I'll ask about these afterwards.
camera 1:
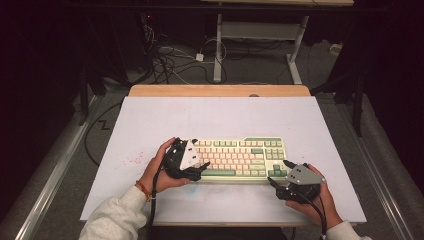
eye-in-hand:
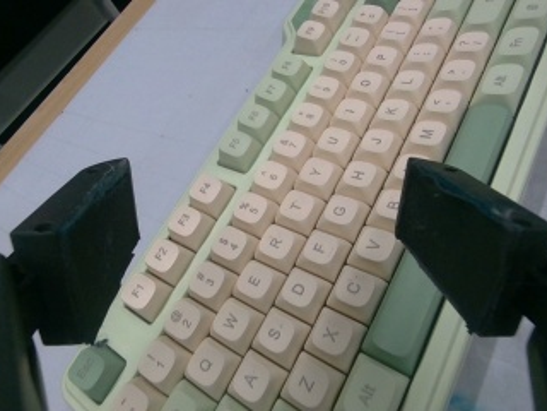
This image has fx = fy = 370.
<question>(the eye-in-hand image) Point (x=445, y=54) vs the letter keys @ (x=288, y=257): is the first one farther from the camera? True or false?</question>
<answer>True</answer>
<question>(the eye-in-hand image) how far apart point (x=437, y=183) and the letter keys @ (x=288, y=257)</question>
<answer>A straight line from point (x=437, y=183) to the letter keys @ (x=288, y=257) would be 7.8 centimeters long.</answer>
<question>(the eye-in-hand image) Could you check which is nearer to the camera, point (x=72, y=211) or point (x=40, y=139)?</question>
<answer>Between point (x=40, y=139) and point (x=72, y=211), the nearer to the camera turns out to be point (x=72, y=211).</answer>
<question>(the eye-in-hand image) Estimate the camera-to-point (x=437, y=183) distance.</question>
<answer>Looking through the camera, point (x=437, y=183) is about 9.3 centimeters away.</answer>
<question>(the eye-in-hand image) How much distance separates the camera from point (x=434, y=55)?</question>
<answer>Point (x=434, y=55) appears at a camera distance of 18.6 centimeters.</answer>
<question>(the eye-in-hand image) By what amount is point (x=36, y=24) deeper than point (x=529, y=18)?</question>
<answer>The front-to-back separation from point (x=529, y=18) back to point (x=36, y=24) is 118.5 centimeters.</answer>
